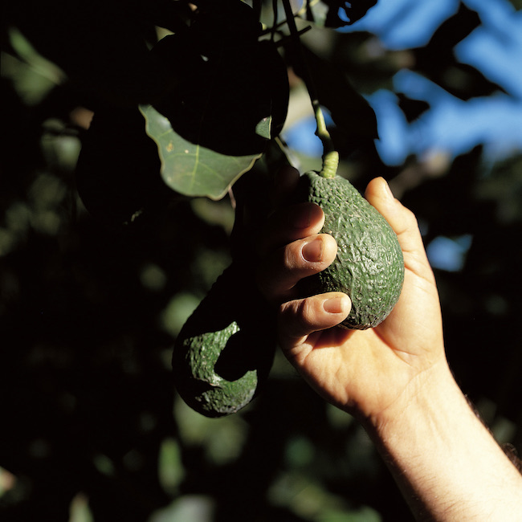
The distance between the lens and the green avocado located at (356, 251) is 41.7 centimeters.
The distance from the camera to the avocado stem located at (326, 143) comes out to 44.1 centimeters.
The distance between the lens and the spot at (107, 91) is 32.8 centimeters.
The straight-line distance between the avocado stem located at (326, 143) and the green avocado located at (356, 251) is 7.9 centimeters.
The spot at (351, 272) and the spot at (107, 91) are 18.5 centimeters apart.
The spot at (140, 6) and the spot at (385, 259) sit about 21.7 centimeters from each other.
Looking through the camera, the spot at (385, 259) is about 42.2 centimeters away.
